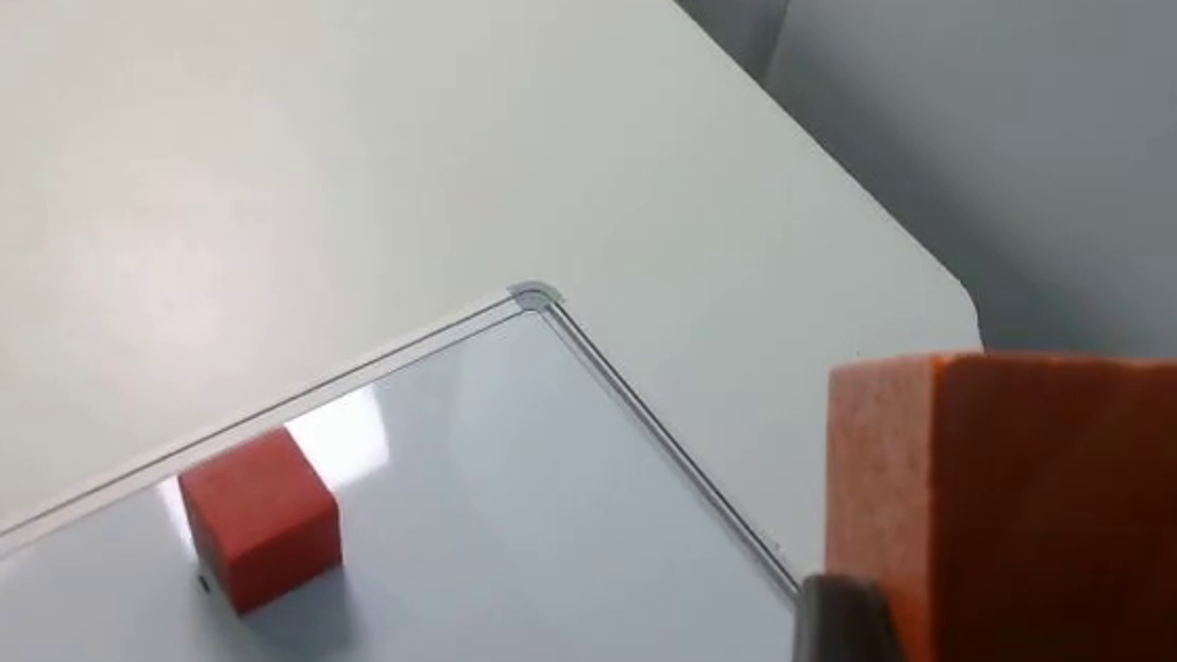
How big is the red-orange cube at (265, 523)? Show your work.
Real size ≈ 6.8 cm
Endpoints: (229, 451), (297, 586)
Size in pixels = √((297 - 229)² + (586 - 451)²) = 151 px
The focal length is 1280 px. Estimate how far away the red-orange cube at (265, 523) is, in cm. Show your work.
Depth = focal length × real size / size in pixels = 1280 × 6.8 / 151 = 57.6 cm
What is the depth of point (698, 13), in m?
0.982
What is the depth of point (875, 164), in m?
0.878
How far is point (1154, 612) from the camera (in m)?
0.097
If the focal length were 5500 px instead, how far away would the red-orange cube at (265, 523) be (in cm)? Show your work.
Depth = focal length × real size / size in pixels = 5500 × 6.8 / 151 = 247.7 cm
